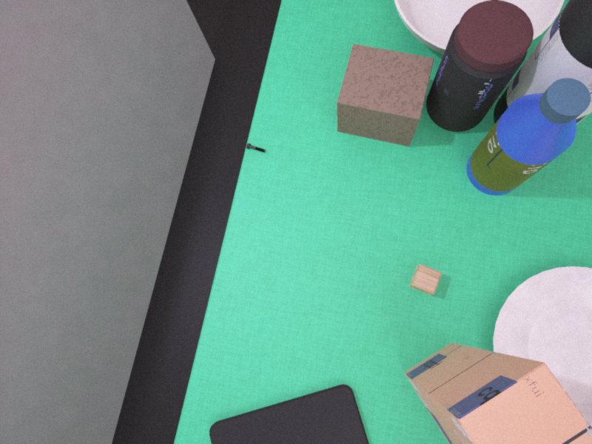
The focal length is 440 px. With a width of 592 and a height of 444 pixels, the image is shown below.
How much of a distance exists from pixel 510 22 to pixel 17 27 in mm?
611

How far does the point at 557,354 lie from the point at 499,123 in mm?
230

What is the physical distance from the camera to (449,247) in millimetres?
457

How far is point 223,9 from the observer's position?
4.337 ft

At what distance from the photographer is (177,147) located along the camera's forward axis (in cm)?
114.4

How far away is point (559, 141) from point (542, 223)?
0.445 ft

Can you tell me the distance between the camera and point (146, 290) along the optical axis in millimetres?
1115

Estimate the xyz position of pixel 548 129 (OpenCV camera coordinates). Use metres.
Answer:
(0.194, -0.071, 0.335)

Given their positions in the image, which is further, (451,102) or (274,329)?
(274,329)

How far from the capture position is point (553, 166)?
464mm

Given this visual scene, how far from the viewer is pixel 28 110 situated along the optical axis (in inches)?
25.11

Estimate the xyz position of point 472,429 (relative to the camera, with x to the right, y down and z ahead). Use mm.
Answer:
(93, 110, 231)

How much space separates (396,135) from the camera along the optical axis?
466 millimetres

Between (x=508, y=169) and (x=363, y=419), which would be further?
(x=363, y=419)

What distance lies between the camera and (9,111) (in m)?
0.606

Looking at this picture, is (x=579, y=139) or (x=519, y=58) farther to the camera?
(x=579, y=139)

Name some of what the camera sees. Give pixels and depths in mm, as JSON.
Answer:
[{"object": "cube", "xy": [425, 279], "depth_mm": 430}, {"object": "jar", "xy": [478, 64], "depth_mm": 361}, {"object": "bottle", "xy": [527, 137], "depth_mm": 348}, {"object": "box", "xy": [382, 94], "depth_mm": 427}]
